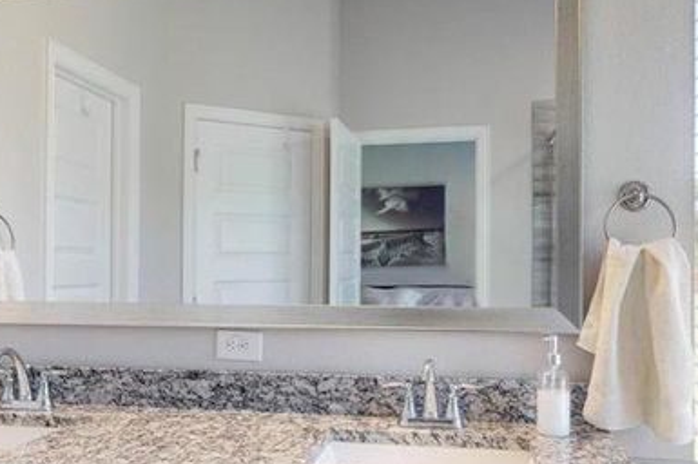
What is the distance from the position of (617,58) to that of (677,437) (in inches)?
33.0

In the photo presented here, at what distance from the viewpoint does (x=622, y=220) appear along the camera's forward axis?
5.74ft

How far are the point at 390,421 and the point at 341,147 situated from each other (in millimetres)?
655

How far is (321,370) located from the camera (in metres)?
1.86

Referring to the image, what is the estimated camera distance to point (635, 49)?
69.5 inches

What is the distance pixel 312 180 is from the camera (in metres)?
1.85

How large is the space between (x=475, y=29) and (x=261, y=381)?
98 centimetres

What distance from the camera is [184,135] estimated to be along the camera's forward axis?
193 centimetres

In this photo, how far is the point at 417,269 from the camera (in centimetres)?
180

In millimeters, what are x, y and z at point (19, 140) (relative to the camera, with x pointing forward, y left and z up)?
(2019, 879, 241)

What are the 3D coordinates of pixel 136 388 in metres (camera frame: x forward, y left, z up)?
(1.92, 0.54, -0.40)

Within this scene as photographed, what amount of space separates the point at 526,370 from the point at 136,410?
0.96m

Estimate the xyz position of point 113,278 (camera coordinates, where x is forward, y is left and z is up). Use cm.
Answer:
(196, 61, -12)

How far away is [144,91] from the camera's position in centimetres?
197

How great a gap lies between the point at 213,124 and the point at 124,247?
15.5 inches

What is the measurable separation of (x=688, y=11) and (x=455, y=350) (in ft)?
3.02

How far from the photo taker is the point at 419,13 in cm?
183

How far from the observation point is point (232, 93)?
6.28ft
